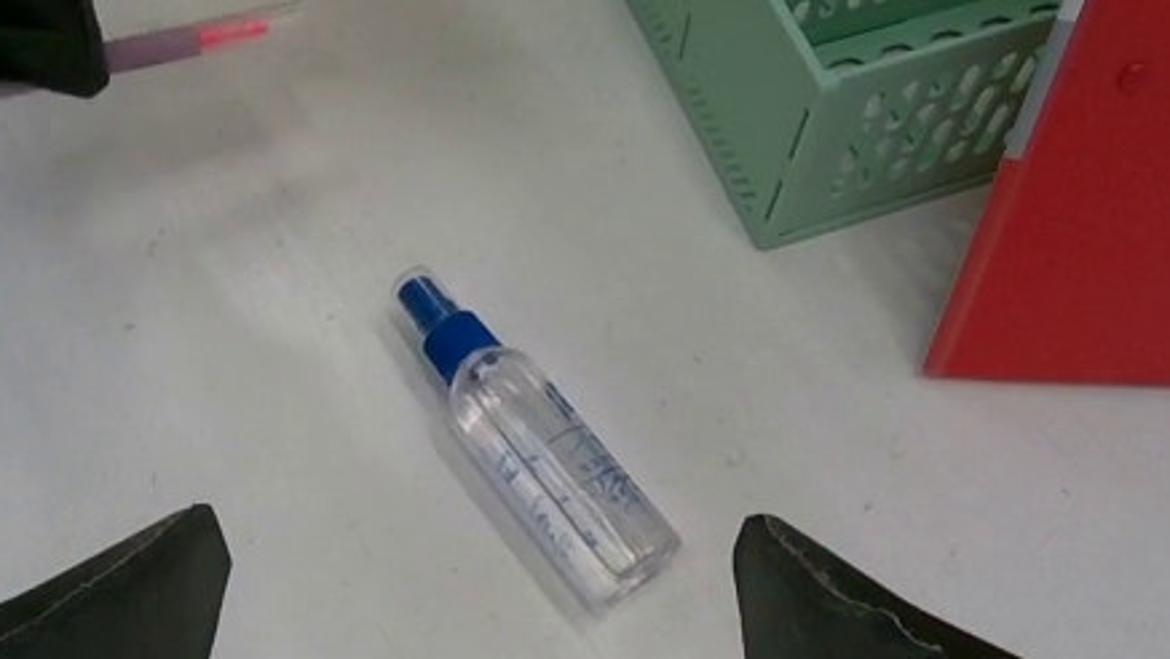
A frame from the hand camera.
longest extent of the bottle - 13.2 cm
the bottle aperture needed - 3.6 cm
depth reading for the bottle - 33.3 cm
